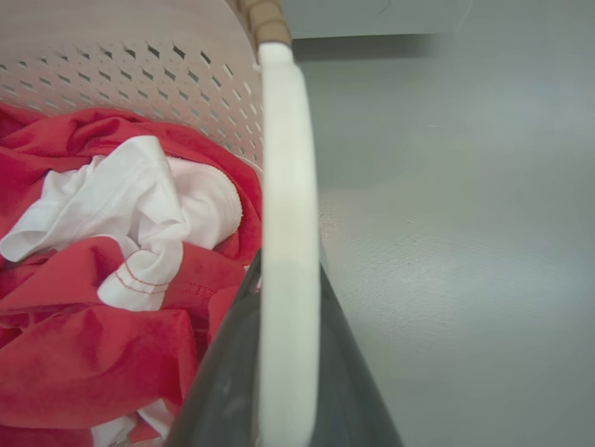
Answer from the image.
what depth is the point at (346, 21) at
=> 227 millimetres.
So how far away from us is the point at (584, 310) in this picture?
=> 201 millimetres.
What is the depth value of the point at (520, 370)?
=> 198 millimetres.
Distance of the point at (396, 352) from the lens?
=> 210 millimetres.
